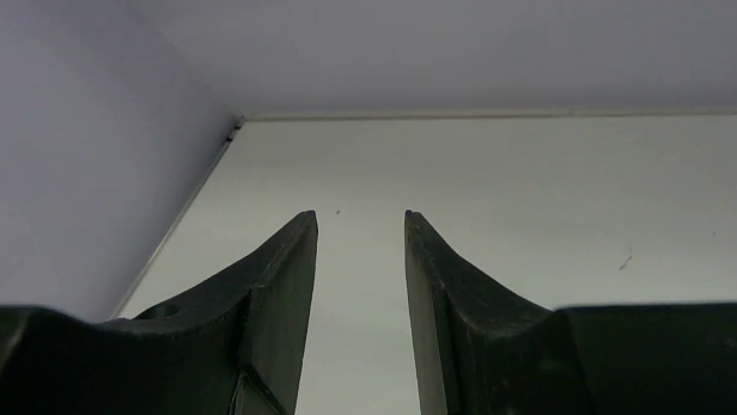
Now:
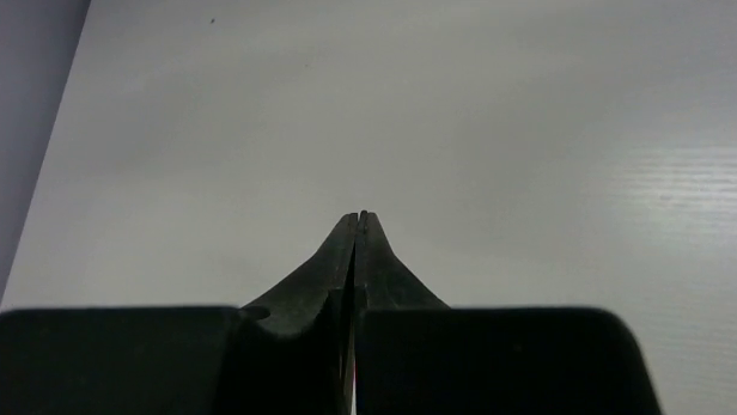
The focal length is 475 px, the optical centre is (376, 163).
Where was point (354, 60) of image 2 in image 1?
hidden
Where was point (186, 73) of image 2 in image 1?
hidden
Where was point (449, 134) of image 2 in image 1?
hidden
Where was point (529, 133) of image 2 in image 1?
hidden
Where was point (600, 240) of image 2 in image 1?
out of view
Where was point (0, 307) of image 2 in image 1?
hidden
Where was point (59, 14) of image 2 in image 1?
[195, 151]
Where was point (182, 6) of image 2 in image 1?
[313, 188]
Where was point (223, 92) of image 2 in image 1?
[338, 275]
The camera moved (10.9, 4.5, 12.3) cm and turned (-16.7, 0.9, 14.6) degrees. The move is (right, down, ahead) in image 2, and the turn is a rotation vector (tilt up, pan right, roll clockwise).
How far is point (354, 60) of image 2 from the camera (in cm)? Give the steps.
Same point in image 1: hidden, so can't triangulate
Estimated depth ≈ 37.9 cm
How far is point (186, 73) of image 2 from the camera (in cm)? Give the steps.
Same point in image 1: hidden, so can't triangulate
Estimated depth ≈ 49.9 cm
